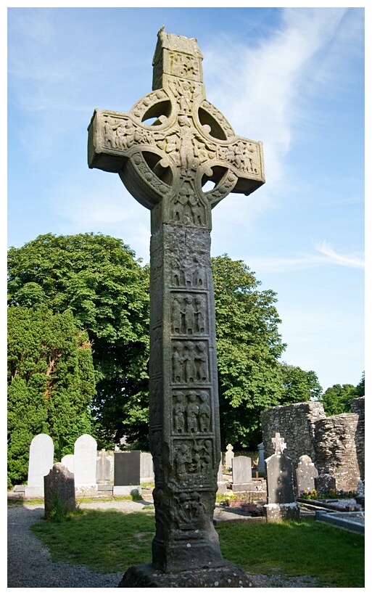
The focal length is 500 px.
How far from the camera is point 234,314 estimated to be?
2788cm

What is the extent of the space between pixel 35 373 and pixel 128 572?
17689 millimetres

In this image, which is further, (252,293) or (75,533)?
(252,293)

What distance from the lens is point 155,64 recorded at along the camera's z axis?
19.4ft

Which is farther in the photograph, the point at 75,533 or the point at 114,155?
the point at 75,533

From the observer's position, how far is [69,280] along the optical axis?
23938 millimetres

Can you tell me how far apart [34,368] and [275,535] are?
1422 cm

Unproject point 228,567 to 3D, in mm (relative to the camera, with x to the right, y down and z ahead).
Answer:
(366, 2312, 4238)

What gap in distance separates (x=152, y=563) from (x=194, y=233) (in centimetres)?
317

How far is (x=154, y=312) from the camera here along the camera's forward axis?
16.2 ft

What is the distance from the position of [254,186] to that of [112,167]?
5.64 ft

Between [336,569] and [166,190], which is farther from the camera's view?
[336,569]

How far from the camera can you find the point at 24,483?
19.5m

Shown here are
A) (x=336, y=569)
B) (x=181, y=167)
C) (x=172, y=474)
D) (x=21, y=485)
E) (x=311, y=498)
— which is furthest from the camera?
(x=21, y=485)

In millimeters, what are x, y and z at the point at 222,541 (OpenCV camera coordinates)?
(643, 4331, 8789)

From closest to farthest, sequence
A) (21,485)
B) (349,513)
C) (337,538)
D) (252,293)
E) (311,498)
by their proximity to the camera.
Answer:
(337,538) < (349,513) < (311,498) < (21,485) < (252,293)

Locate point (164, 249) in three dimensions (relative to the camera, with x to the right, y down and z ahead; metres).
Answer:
(-0.21, -0.48, 4.96)

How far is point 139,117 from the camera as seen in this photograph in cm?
536

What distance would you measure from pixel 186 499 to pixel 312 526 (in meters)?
6.64

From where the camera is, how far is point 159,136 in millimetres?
5340

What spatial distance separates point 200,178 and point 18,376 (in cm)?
1746

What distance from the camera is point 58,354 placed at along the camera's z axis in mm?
22172

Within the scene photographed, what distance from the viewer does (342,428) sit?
19.0 m
